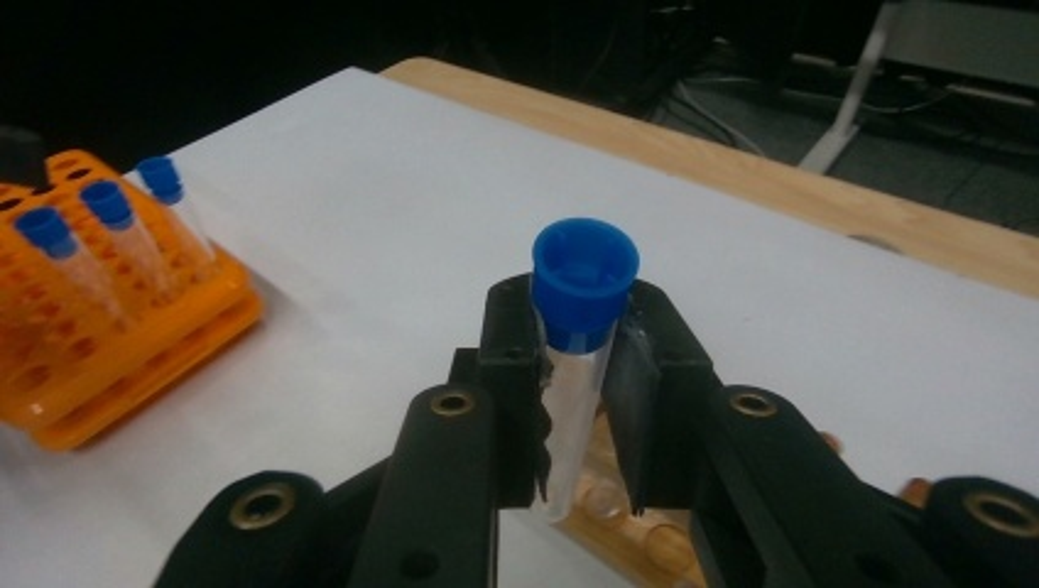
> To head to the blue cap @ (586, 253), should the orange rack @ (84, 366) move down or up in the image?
up
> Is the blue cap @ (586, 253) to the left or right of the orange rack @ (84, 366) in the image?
right
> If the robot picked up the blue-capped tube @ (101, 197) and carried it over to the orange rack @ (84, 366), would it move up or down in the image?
down
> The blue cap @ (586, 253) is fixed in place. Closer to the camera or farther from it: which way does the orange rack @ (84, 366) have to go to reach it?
closer
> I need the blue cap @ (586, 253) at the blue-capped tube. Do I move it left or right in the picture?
left
